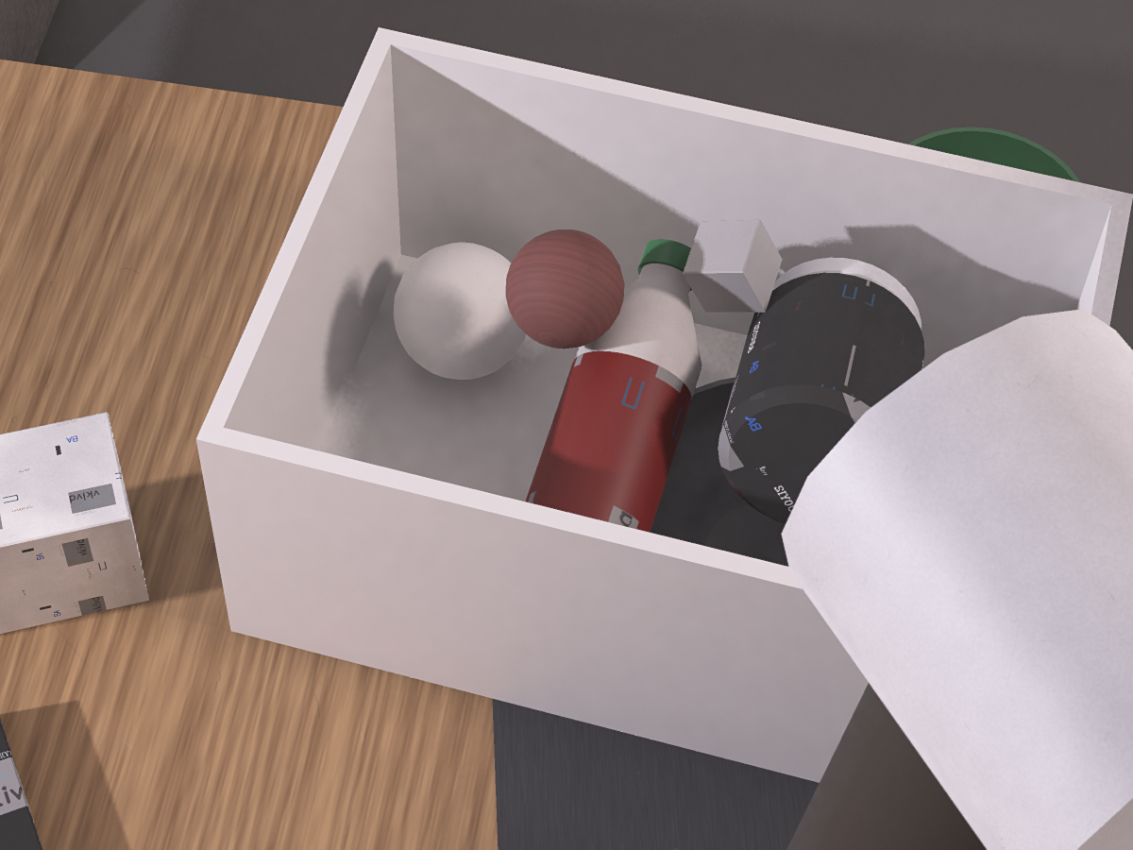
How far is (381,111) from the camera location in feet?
3.929

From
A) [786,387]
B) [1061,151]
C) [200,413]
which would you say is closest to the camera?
[786,387]

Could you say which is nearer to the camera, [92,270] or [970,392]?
[970,392]

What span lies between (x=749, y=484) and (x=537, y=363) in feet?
0.659

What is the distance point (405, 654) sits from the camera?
1154mm

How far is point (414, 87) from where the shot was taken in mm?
1203

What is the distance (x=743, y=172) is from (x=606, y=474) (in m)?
0.183

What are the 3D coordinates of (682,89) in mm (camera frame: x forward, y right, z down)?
(2426, 118, -343)

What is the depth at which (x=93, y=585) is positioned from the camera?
1.168m

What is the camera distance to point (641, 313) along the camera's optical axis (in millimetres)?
1147

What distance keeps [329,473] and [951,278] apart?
0.359 m

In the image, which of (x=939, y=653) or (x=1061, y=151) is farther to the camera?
(x=1061, y=151)

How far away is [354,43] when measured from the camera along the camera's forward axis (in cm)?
245.0

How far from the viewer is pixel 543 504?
3.643 ft

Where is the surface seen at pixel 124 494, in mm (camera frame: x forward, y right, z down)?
(1138, -212, 33)

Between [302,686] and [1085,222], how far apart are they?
0.444 metres

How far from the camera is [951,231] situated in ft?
3.877
